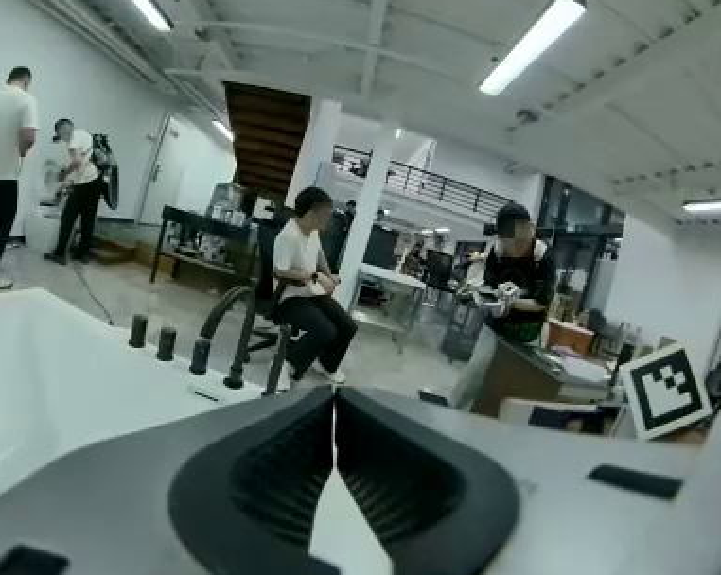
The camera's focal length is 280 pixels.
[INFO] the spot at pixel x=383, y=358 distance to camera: 291 cm
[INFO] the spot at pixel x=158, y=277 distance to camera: 293 cm
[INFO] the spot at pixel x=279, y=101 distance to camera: 339 cm
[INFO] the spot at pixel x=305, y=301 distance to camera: 185 cm
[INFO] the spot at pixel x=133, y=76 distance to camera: 266 cm
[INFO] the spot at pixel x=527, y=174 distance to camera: 657 cm
